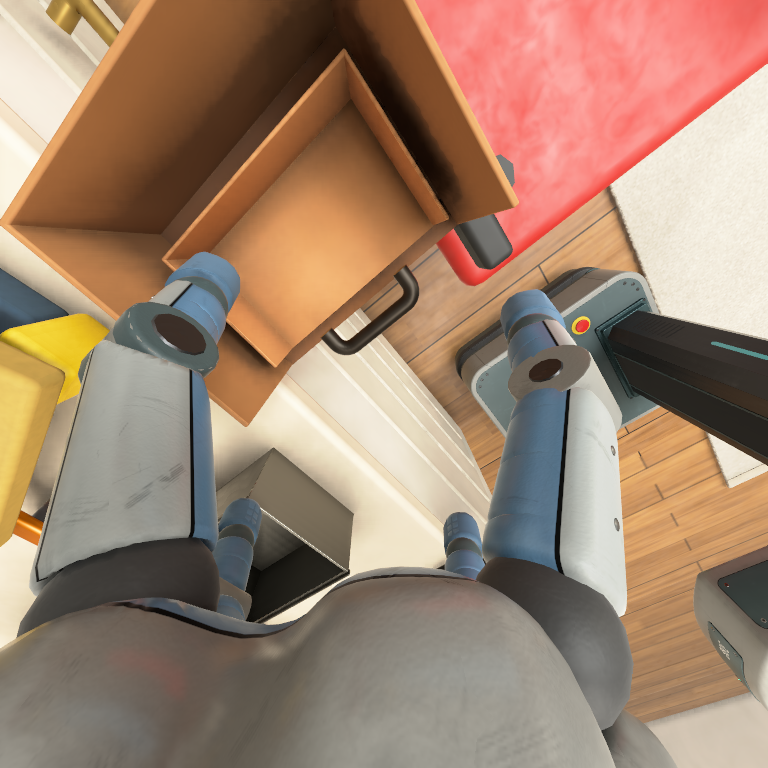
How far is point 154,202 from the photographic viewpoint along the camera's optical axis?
161 mm

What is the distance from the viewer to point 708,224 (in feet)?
2.905

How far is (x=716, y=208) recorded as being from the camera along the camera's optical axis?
0.868 m

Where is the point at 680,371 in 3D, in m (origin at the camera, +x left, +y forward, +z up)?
(-0.597, 0.591, 0.025)

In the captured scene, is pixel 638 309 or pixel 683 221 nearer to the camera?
pixel 638 309

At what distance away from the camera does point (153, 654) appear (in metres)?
0.031

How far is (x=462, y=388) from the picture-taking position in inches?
44.00

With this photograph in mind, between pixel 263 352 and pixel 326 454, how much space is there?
12.7 cm

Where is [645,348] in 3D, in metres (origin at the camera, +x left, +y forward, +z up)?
(-0.586, 0.658, 0.080)

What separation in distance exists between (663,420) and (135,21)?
5.481 feet

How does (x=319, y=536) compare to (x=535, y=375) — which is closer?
(x=535, y=375)

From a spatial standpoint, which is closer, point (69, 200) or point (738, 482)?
point (69, 200)

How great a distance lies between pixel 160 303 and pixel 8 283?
22.7 cm

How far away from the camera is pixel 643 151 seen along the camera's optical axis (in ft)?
1.409

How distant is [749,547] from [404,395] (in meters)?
2.250

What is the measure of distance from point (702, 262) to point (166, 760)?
143.3 cm

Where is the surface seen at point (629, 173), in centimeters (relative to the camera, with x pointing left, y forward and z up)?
(-69.2, 82.6, 59.3)

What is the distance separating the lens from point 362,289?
8.18 inches

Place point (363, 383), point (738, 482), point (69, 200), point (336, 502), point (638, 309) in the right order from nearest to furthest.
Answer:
1. point (69, 200)
2. point (336, 502)
3. point (363, 383)
4. point (638, 309)
5. point (738, 482)

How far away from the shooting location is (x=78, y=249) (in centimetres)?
13.1

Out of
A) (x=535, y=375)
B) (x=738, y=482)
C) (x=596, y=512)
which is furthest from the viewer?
(x=738, y=482)

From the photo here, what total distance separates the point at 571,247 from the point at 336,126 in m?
1.015

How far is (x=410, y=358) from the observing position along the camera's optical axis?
3.483ft
